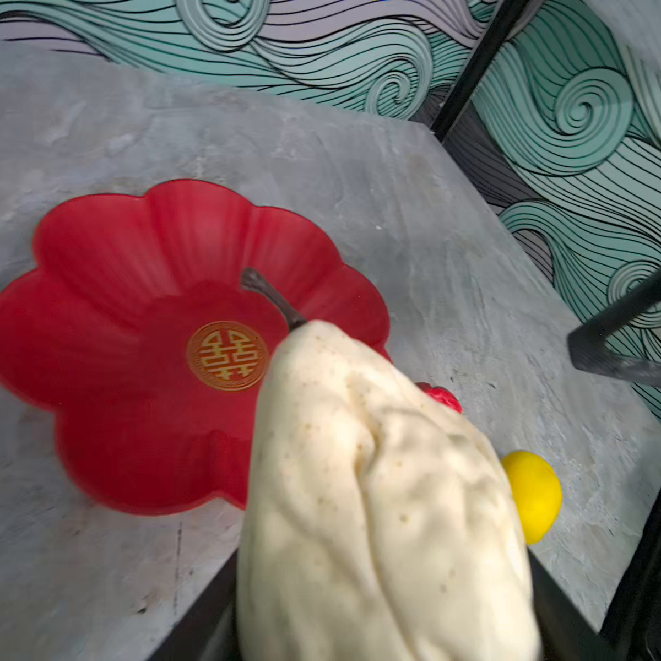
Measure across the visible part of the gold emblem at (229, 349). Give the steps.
Physical size ≈ 5.6 cm
Edges: (212, 386), (242, 324)
Size in pixels = √((242 − 212)² + (386 − 324)²) = 69 px
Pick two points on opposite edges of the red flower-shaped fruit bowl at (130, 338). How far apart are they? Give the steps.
Physical size ≈ 23.5 cm
Edges: (58, 454), (284, 210)
Size in pixels = √((284 − 58)² + (454 − 210)²) = 333 px
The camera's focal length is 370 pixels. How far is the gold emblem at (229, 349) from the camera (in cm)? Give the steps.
Distance from the camera = focal length × physical size / size in pixels = 370 × 5.6 / 69 = 30.0 cm
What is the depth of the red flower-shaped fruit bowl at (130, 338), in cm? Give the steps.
Distance from the camera = focal length × physical size / size in pixels = 370 × 23.5 / 333 = 26.1 cm
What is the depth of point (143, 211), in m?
0.275
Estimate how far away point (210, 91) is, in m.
0.470
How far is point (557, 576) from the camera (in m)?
0.336
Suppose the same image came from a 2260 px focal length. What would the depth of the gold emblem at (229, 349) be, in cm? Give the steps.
Distance from the camera = focal length × physical size / size in pixels = 2260 × 5.6 / 69 = 183.4 cm
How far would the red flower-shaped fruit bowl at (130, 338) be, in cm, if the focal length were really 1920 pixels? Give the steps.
Distance from the camera = focal length × physical size / size in pixels = 1920 × 23.5 / 333 = 135.5 cm
